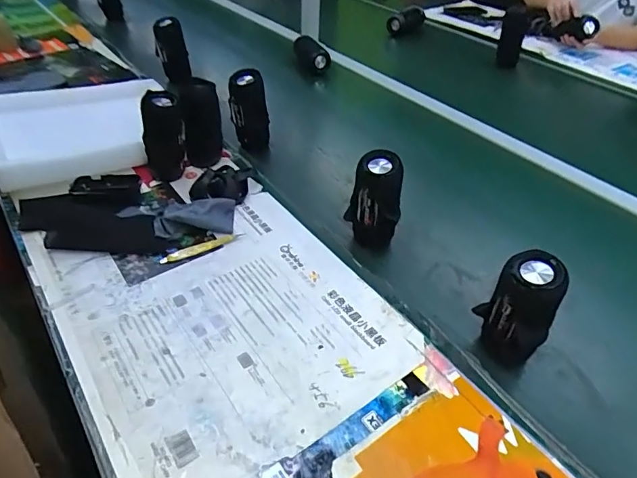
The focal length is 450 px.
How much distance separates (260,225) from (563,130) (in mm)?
1114

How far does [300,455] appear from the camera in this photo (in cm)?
45.7

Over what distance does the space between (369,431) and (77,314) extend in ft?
1.323

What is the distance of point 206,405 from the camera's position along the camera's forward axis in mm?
495

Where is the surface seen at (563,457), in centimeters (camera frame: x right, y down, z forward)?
(25.3, 22.5, 46.4)

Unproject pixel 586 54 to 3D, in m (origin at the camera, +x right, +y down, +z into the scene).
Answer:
(0.880, -0.606, 1.475)

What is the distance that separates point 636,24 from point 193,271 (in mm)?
1774

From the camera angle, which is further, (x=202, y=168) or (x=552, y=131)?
(x=552, y=131)

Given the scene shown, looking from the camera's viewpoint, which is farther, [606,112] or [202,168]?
[606,112]

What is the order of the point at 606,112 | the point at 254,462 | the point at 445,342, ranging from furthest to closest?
the point at 606,112 > the point at 445,342 > the point at 254,462

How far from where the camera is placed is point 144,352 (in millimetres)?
547

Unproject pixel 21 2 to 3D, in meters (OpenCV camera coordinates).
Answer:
(-1.346, -1.071, 2.033)

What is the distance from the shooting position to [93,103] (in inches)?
40.30

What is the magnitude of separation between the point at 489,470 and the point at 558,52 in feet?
4.893

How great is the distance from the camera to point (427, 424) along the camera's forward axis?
482 mm

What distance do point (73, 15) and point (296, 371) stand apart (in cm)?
179.8

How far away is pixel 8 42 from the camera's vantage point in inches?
52.97

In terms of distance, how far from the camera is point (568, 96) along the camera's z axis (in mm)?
1341

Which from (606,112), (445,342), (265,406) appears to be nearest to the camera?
(265,406)

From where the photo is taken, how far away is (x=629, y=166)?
1.322 meters

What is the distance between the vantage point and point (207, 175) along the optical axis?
762 millimetres

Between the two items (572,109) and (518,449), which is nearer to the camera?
(518,449)

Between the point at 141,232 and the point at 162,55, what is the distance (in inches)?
26.45
